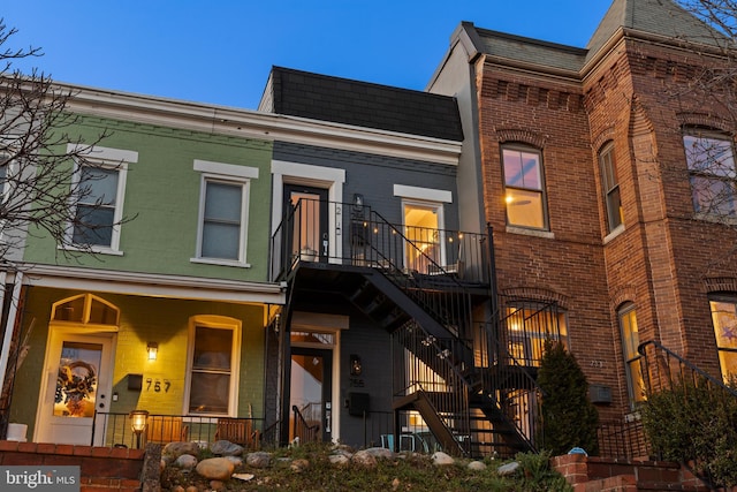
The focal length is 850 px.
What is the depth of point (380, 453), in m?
9.58
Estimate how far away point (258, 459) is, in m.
9.15
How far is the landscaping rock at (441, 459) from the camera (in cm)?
962.5
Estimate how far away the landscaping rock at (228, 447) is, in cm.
946.1
